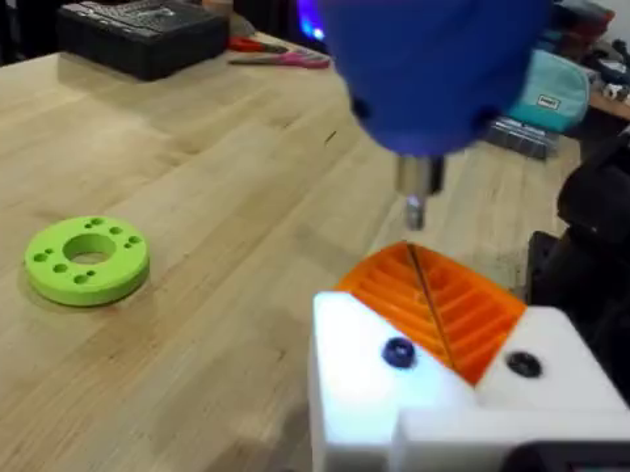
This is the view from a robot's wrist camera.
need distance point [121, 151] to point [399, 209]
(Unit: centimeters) Approx. 31.9cm
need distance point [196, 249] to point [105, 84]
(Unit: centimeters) Approx. 36.2cm
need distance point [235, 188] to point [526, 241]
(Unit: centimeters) Approx. 33.5cm
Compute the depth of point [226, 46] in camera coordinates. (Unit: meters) Approx. 0.843m
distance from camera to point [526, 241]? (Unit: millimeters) Approx. 556mm
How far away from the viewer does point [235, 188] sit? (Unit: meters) Approx. 0.511m
